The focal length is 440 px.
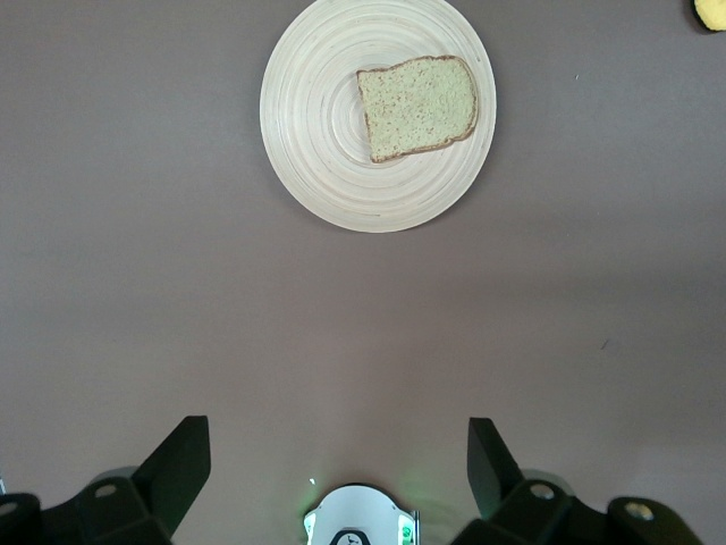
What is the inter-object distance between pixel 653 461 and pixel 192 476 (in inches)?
31.18

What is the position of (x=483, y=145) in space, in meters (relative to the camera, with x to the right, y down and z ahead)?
(0.149, -0.167, 0.557)

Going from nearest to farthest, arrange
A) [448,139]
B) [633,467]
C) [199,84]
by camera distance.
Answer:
[448,139] → [199,84] → [633,467]

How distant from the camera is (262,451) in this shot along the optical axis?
739mm

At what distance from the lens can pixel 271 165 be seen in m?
0.62

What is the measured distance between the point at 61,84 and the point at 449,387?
71.4cm

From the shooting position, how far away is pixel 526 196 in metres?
0.61

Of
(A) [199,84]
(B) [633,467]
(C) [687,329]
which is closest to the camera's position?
(A) [199,84]

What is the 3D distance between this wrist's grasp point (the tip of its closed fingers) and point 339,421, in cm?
57.7

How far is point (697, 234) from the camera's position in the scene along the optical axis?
603 millimetres

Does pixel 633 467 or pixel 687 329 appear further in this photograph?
pixel 633 467

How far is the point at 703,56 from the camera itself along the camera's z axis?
548mm

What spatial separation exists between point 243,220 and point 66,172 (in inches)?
10.65

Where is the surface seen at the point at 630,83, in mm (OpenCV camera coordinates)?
(340, -250, 562)

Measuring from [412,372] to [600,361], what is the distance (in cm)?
28.4

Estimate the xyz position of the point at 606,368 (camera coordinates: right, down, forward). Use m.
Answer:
(0.363, 0.138, 0.661)

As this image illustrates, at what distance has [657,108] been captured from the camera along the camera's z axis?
56.7cm

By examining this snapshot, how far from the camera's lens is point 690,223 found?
60.0 cm

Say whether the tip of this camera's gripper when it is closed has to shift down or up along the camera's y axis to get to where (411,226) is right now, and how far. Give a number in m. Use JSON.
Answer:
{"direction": "up", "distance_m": 0.133}

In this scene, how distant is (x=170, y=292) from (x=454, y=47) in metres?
0.53

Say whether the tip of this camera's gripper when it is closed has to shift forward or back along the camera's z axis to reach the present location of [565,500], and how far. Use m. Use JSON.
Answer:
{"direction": "back", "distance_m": 0.063}

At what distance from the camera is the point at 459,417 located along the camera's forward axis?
0.70m

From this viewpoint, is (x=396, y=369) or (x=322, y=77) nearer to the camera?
(x=322, y=77)

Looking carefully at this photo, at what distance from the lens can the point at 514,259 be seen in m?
0.63

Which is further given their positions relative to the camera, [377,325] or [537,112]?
[377,325]

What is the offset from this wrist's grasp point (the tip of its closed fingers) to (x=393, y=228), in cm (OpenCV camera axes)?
(4.7, -13.0, 45.0)

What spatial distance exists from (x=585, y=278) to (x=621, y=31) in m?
0.32
